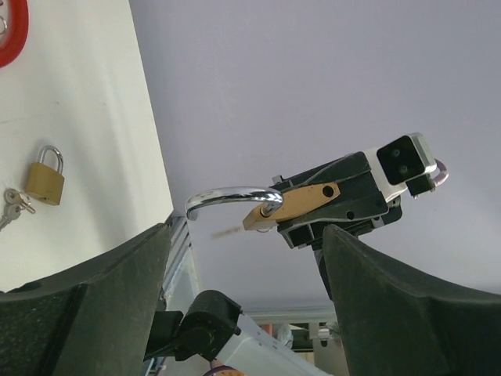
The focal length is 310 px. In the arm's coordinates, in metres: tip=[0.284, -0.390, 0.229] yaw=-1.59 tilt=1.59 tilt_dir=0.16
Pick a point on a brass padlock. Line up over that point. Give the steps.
Brass padlock: pixel (45, 180)
Where the gripper would land: left of the picture
Error right in the picture ≈ 0.046 m
Error up in the picture ≈ 0.131 m
Picture right, in the arm's axes = (cos(yaw), sin(yaw)) = (cos(-1.59), sin(-1.59)) = (-0.019, -1.000)
Picture up, in the arm's axes = (-sin(yaw), cos(yaw)) = (1.000, -0.019)
Move = error right × picture right + error up × picture up = 0.046 × (-0.019, -1.000) + 0.131 × (1.000, -0.019) = (0.130, -0.048) m
New position = tip + move = (0.284, -0.390) + (0.130, -0.048) = (0.414, -0.438) m
Distance to move = √(0.130² + (-0.048)²) = 0.139 m
Lined up before the move (within 0.02 m)? 0.139 ≥ 0.02, so no
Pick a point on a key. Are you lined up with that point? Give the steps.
Key: pixel (12, 196)
Where the gripper would land: left of the picture
Error right in the picture ≈ 0.040 m
Error up in the picture ≈ 0.102 m
Picture right, in the arm's axes = (cos(yaw), sin(yaw)) = (cos(-1.59), sin(-1.59)) = (-0.019, -1.000)
Picture up, in the arm's axes = (-sin(yaw), cos(yaw)) = (1.000, -0.019)
Move = error right × picture right + error up × picture up = 0.040 × (-0.019, -1.000) + 0.102 × (1.000, -0.019) = (0.101, -0.042) m
New position = tip + move = (0.284, -0.390) + (0.101, -0.042) = (0.385, -0.432) m
Distance to move = √(0.101² + (-0.042)²) = 0.109 m
Lined up (within 0.02 m)? 0.109 ≥ 0.02, so no
